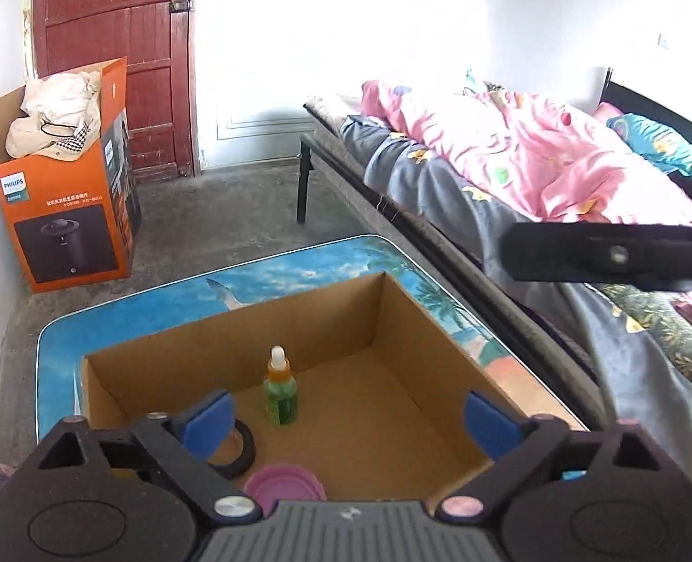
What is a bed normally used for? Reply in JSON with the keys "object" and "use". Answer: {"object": "bed", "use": "sleeping or resting on"}
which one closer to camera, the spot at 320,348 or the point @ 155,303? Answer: The spot at 320,348.
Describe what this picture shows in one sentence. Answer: A gripper with blue-padded fingers is held over an open cardboard box containing a few small items on a table with a beach design, in a room with a bed, a large printed carton and a door.
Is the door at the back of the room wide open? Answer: No, the door is closed.
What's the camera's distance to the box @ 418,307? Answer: Approximately 35.8 cm.
